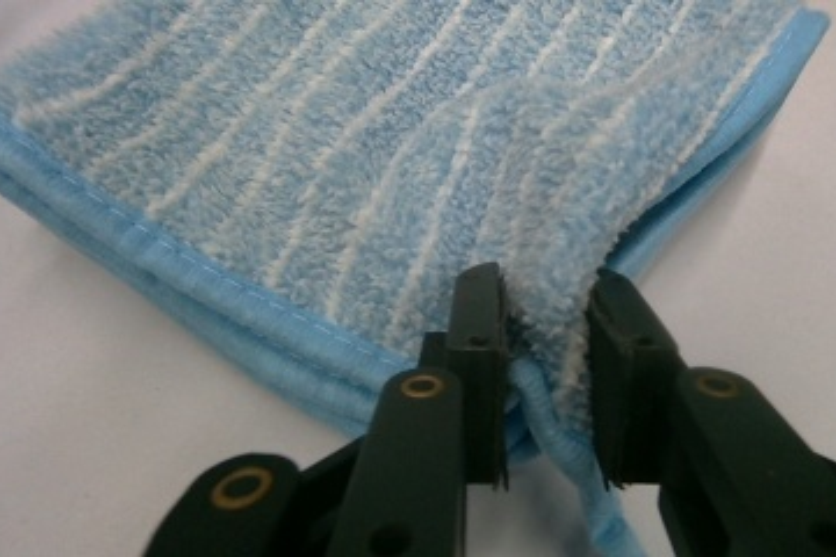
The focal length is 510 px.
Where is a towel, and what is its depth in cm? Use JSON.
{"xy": [289, 154], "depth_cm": 11.0}
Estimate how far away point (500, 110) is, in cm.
11.0
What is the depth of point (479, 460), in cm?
7.4
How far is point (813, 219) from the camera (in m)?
0.147
